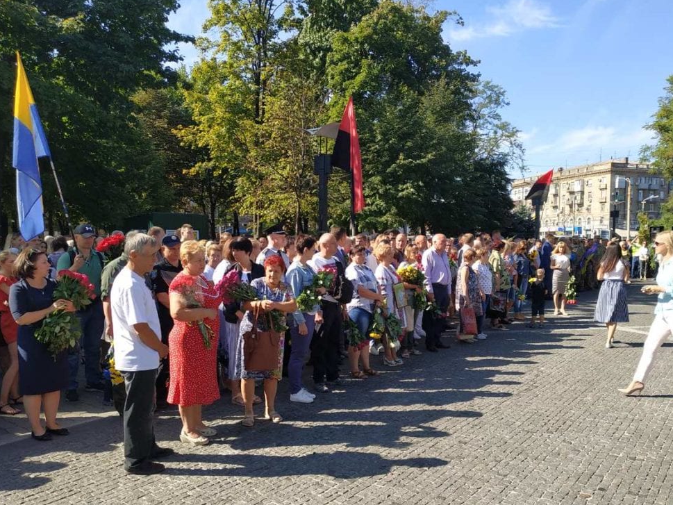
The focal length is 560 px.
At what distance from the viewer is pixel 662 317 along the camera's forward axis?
6566 mm

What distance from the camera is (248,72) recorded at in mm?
29392

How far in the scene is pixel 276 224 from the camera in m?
26.0

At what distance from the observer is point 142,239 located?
4433 mm

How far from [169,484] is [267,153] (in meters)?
20.1

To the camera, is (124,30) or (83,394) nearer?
(83,394)

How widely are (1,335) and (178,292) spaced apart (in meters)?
2.98

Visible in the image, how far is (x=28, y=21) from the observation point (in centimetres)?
1776

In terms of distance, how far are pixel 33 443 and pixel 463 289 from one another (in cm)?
723

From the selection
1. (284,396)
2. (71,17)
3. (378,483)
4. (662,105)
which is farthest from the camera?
(662,105)

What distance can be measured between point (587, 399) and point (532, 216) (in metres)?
54.2

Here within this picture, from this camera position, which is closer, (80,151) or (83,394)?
(83,394)

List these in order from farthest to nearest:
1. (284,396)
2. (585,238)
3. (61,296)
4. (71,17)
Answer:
(585,238) > (71,17) > (284,396) > (61,296)

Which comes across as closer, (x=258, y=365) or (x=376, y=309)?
(x=258, y=365)

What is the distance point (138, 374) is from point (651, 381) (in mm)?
6395

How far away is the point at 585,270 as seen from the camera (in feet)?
65.0

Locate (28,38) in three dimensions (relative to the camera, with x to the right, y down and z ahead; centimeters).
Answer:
(-990, -689, 1823)

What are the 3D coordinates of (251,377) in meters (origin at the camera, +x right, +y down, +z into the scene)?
(-0.86, 1.25, 5.65)

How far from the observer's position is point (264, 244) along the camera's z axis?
10149 millimetres

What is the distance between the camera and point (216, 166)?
30.6 m

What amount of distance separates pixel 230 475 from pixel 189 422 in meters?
0.92

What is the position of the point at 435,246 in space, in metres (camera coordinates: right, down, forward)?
(1.75, -0.10, 9.87)

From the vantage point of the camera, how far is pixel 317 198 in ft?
75.4
